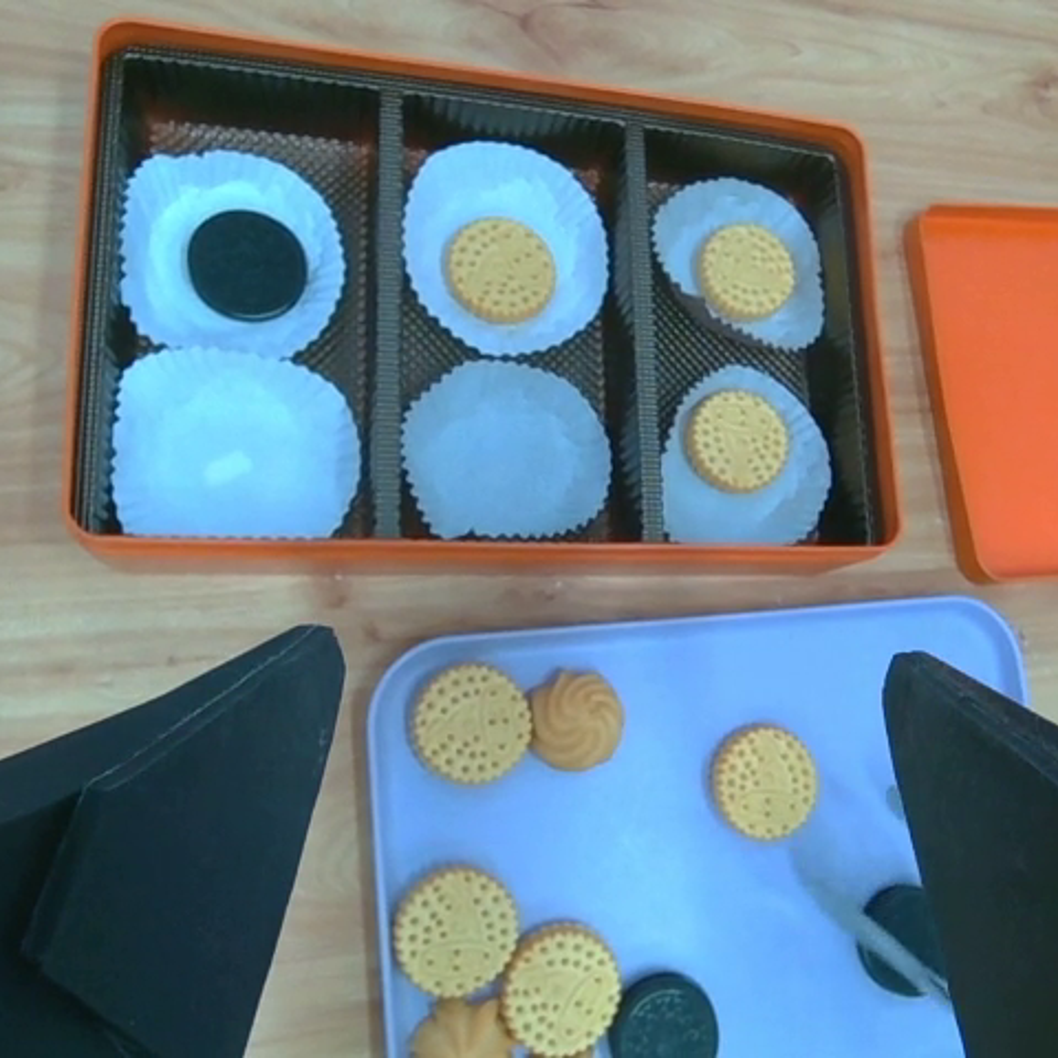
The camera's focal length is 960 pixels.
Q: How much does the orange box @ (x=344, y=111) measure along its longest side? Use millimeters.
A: 325 millimeters
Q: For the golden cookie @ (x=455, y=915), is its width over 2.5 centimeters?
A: yes
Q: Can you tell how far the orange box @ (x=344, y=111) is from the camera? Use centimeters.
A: 39.0 centimeters
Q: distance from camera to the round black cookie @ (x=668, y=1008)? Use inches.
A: 14.9 inches
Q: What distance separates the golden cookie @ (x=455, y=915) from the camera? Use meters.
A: 0.364 meters
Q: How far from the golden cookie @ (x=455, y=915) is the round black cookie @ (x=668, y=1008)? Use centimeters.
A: 9.5 centimeters
